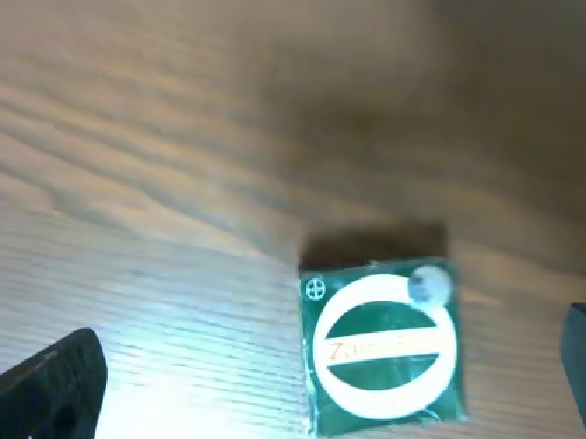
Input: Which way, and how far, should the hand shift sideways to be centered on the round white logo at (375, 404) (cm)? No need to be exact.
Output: right 2 cm
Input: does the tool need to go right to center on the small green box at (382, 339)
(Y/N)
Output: Y
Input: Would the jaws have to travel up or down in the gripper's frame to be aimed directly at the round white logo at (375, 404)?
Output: down
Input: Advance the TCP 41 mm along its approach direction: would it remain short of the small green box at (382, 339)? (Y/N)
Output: Y
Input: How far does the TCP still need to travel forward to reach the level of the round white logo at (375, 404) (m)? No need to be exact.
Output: 0.05 m
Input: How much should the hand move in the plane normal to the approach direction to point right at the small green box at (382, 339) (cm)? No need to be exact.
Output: right 2 cm; down 5 cm
